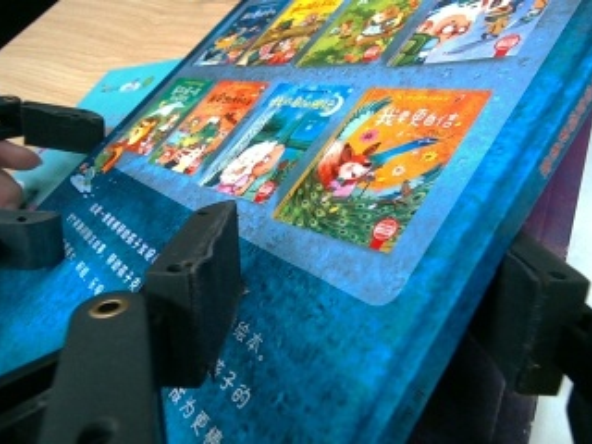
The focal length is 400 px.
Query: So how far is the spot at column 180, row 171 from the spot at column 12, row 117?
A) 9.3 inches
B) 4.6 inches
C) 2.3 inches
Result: B) 4.6 inches
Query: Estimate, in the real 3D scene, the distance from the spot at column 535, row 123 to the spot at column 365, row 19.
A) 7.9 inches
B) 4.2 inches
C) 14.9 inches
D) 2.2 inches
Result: B) 4.2 inches
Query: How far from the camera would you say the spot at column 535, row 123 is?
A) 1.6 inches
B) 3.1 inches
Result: B) 3.1 inches
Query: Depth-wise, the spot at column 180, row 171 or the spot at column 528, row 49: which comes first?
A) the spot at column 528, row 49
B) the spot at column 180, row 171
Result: A) the spot at column 528, row 49
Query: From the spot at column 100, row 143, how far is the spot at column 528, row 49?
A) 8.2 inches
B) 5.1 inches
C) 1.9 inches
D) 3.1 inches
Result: A) 8.2 inches
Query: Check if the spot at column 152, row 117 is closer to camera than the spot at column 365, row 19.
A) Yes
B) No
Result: B) No
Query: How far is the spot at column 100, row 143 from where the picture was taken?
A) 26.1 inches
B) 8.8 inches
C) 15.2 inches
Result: B) 8.8 inches
